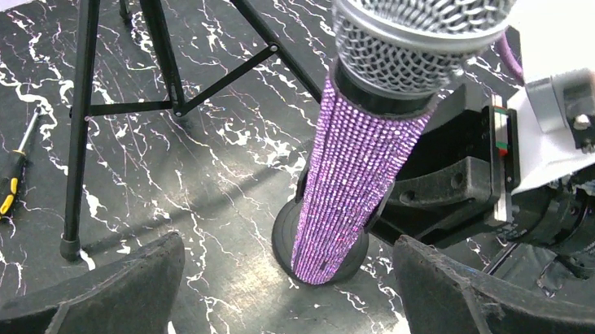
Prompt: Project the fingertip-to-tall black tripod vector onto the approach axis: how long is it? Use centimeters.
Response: 16.3 cm

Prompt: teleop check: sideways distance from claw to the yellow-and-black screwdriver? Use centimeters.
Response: 31.1 cm left

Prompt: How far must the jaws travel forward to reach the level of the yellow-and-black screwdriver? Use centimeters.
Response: 16.2 cm

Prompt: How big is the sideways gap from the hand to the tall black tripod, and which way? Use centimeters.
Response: 17.3 cm left

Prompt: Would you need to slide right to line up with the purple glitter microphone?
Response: yes

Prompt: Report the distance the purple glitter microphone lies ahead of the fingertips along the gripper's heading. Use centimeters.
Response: 1.7 cm

